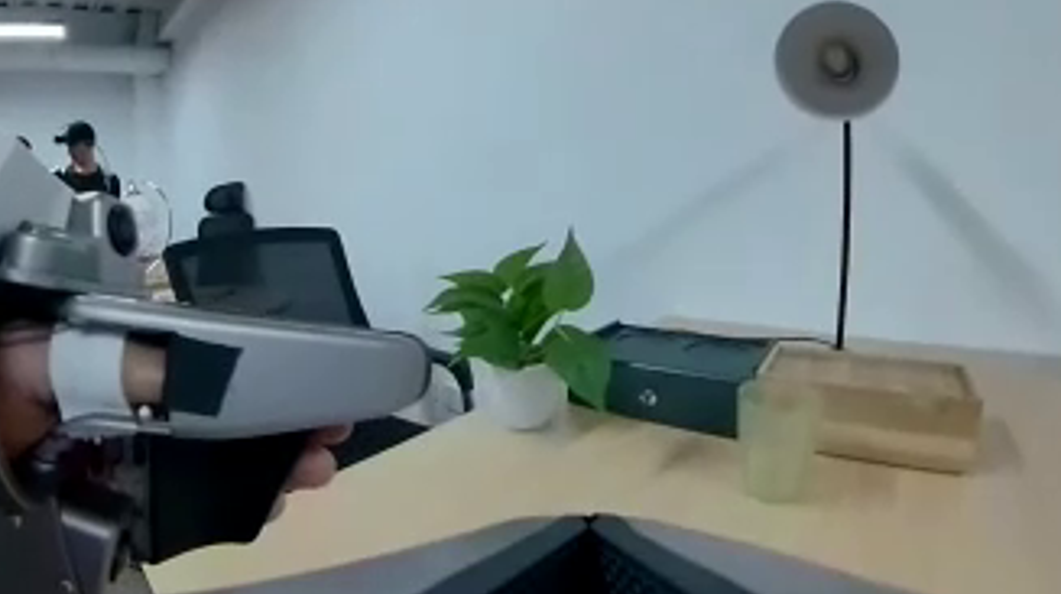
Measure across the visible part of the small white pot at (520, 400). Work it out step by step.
Real span ≈ 9.6 cm
Opposite edges: (480, 395), (564, 399)
Span in the image = √((564 - 480)² + (399 - 395)²) = 84 px
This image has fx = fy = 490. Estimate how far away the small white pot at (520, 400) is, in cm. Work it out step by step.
Distance from the camera = focal length · real span / span in the image = 490 · 9.6 / 84 = 56.0 cm
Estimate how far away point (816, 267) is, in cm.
89.2
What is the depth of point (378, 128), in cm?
154.8
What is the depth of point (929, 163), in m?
0.752
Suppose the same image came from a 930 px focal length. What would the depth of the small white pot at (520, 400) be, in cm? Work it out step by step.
Distance from the camera = focal length · real span / span in the image = 930 · 9.6 / 84 = 106.3 cm
